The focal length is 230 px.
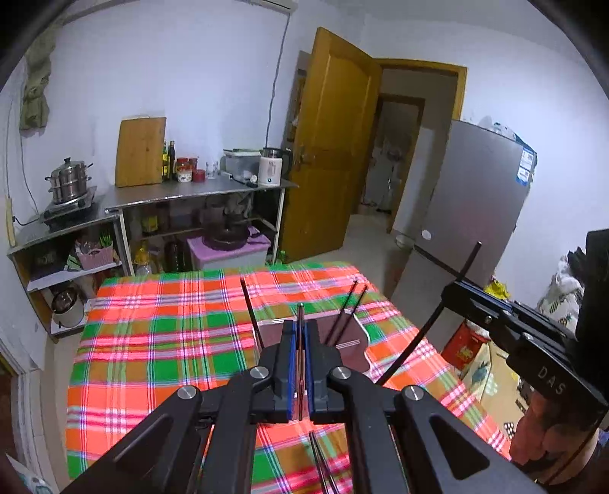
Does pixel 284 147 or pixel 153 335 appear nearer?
pixel 153 335

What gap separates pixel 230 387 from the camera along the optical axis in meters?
0.071

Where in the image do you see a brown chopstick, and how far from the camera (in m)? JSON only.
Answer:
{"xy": [301, 323], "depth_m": 0.117}

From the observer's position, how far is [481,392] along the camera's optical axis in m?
0.625

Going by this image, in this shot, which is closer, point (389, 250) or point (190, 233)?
point (190, 233)

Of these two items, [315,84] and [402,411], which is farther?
[315,84]

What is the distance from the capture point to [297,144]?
1455 mm

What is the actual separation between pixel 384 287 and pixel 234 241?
1.331 m

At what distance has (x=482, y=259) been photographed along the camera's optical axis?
0.923 metres

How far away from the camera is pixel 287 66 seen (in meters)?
1.340

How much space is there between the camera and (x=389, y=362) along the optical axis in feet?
1.387

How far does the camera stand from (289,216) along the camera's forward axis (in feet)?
5.617

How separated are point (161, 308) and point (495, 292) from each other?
1586 millimetres

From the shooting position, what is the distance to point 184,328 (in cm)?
40.2

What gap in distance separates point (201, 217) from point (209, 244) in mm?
243

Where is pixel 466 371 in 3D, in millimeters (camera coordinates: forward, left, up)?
(910, -867, -556)

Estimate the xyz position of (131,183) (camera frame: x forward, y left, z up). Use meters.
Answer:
(1.116, 1.068, 0.519)

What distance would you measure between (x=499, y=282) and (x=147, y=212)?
7.289 ft
